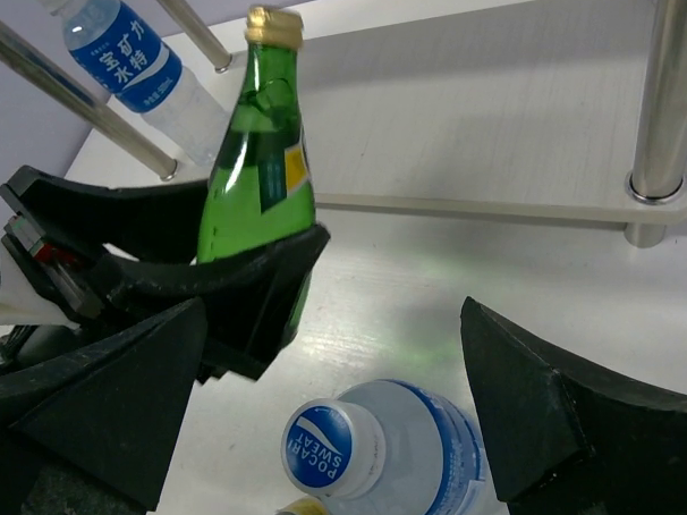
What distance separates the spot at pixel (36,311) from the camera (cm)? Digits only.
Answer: 15.4
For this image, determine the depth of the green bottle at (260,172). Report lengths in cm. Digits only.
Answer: 22.4
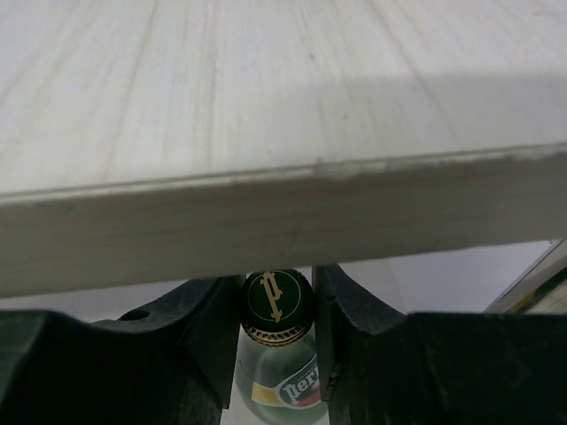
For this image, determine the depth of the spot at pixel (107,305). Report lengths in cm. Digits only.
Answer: 31.8
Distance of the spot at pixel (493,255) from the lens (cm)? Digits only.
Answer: 42.0
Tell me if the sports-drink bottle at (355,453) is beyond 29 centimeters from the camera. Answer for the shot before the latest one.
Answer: no
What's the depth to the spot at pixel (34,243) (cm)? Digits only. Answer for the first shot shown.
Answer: 17.6
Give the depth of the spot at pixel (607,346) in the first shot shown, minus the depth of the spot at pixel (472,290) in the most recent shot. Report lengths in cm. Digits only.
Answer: -9.3
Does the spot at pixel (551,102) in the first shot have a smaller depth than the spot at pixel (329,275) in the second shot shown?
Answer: no
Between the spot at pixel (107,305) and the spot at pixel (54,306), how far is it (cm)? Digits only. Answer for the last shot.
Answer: 5.0
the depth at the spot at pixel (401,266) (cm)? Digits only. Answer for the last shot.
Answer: 41.0
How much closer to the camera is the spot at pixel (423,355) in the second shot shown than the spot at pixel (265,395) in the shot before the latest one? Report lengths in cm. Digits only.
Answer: 37.0
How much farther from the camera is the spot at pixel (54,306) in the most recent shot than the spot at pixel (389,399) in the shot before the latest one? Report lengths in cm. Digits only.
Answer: 13.9
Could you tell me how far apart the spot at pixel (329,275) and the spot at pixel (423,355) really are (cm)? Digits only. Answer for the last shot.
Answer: 7.2
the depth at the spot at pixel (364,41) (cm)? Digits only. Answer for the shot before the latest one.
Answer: 44.8
